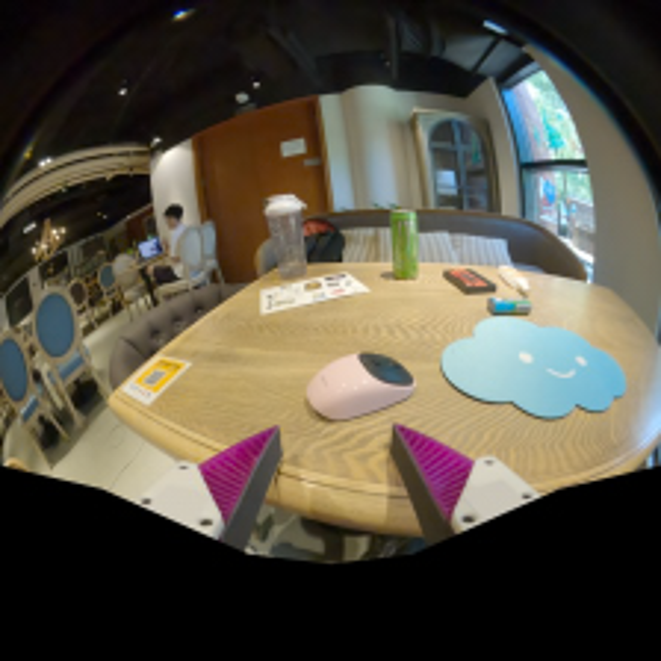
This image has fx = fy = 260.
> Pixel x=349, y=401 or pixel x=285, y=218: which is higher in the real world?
pixel x=285, y=218
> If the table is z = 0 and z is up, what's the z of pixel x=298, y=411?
0.0 cm
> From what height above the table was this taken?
18.2 cm
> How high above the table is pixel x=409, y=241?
8.5 cm
